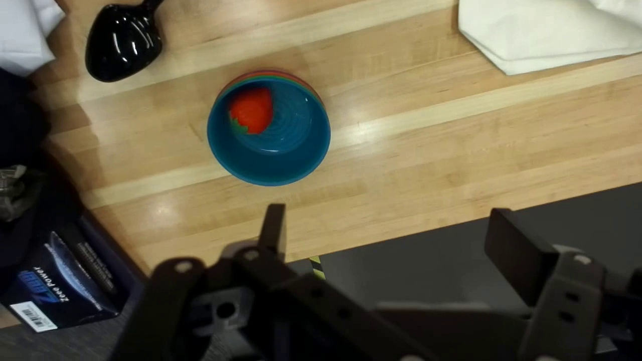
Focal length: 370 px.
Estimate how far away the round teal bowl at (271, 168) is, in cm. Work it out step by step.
True size ≈ 12.3 cm
Edge pixels: (268, 69), (268, 186)
Size in pixels = 186 − 69 = 117 px
Depth = focal length × true size ÷ size in pixels = 370 × 12.3 ÷ 117 = 38.9 cm
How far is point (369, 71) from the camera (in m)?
0.401
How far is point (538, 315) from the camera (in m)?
0.083
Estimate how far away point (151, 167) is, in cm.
44.1
